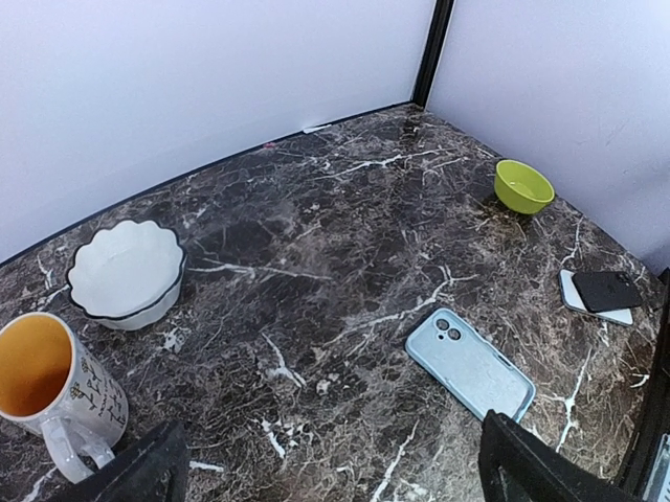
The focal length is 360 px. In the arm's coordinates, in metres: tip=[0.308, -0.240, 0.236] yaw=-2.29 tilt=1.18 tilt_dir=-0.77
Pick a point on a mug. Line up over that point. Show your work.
Mug: at (59, 366)
Where the gripper would land: (300, 499)
Offset right in the image ~ -0.216 m
Offset up in the image ~ 0.069 m
Image right, in the arm's axes = (cos(yaw), sin(yaw)) = (cos(-2.29), sin(-2.29)) = (-0.659, -0.752)
Image up, in the arm's axes = (-sin(yaw), cos(yaw)) = (0.752, -0.659)
Move = offset right * image right + offset up * image up = -0.216 * (-0.659, -0.752) + 0.069 * (0.752, -0.659) = (0.194, 0.117) m
New position = tip + move = (0.308, -0.240) + (0.194, 0.117) = (0.502, -0.123) m
Length of the move = sqrt(0.194**2 + 0.117**2) = 0.227 m
Already lined up (within 0.02 m)? 0.227 >= 0.02, so no
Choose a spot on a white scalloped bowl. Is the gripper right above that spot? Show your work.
White scalloped bowl: at (124, 276)
Where the gripper would land: (300, 499)
Offset right in the image ~ -0.215 m
Offset up in the image ~ 0.211 m
Image right, in the arm's axes = (cos(yaw), sin(yaw)) = (cos(-2.29), sin(-2.29)) = (-0.659, -0.752)
Image up, in the arm's axes = (-sin(yaw), cos(yaw)) = (0.752, -0.659)
Move = offset right * image right + offset up * image up = -0.215 * (-0.659, -0.752) + 0.211 * (0.752, -0.659) = (0.300, 0.023) m
New position = tip + move = (0.308, -0.240) + (0.300, 0.023) = (0.608, -0.217) m
Length of the move = sqrt(0.300**2 + 0.023**2) = 0.301 m
Lined up (within 0.02 m)? 0.301 >= 0.02, so no
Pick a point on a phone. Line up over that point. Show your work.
Phone: at (447, 347)
Where the gripper would land: (300, 499)
Offset right in the image ~ 0.153 m
Offset up in the image ~ 0.154 m
Image right, in the arm's axes = (cos(yaw), sin(yaw)) = (cos(-2.29), sin(-2.29)) = (-0.659, -0.752)
Image up, in the arm's axes = (-sin(yaw), cos(yaw)) = (0.752, -0.659)
Move = offset right * image right + offset up * image up = 0.153 * (-0.659, -0.752) + 0.154 * (0.752, -0.659) = (0.015, -0.217) m
New position = tip + move = (0.308, -0.240) + (0.015, -0.217) = (0.323, -0.457) m
Length of the move = sqrt(0.015**2 + (-0.217)**2) = 0.218 m
Already lined up (within 0.02 m)? 0.218 >= 0.02, so no
